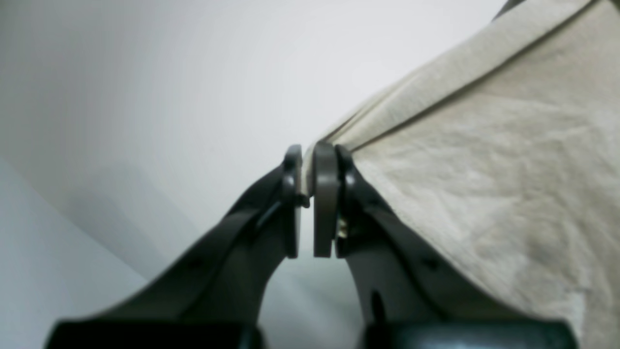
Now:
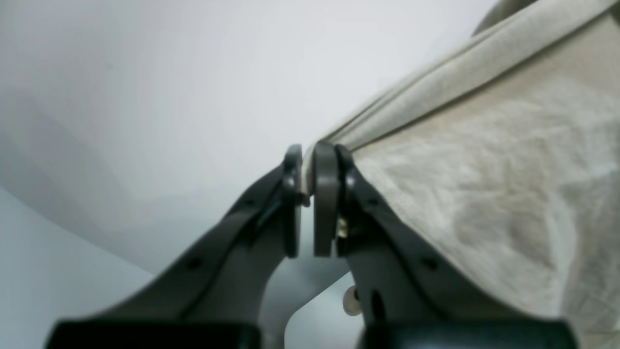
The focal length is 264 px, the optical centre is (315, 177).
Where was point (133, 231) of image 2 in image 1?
hidden
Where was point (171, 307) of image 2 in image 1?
on the gripper
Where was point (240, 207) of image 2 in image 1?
on the gripper
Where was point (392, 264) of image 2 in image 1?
on the gripper
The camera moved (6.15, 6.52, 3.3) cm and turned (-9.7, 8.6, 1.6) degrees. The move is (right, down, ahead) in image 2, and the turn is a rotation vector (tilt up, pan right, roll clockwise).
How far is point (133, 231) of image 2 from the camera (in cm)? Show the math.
Same point in image 1: hidden, so can't triangulate
Estimated depth ≈ 68.7 cm
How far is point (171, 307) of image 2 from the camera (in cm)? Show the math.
Same point in image 1: it moves with the camera, so can't triangulate
Estimated depth ≈ 5.1 cm
